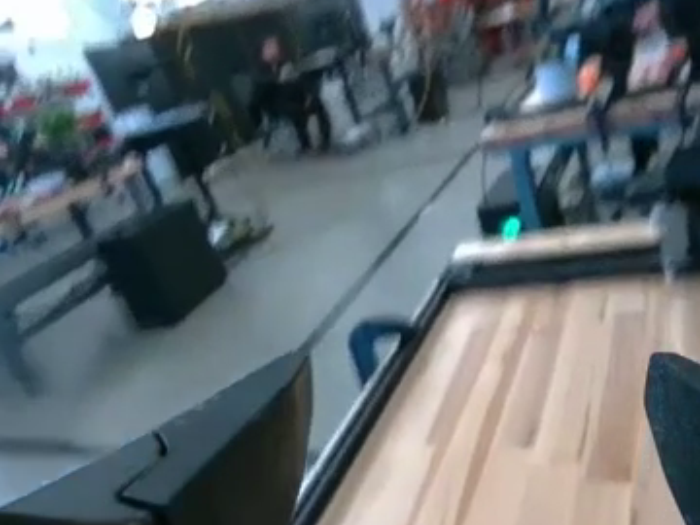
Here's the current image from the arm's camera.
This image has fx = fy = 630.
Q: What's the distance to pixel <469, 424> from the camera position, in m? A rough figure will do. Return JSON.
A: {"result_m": 0.6}
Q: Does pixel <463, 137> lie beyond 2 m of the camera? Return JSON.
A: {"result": true}
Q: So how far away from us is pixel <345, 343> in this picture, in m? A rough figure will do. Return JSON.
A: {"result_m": 2.8}
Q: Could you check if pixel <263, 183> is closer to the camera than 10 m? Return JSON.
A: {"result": true}
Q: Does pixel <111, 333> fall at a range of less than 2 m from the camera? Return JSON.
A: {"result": false}
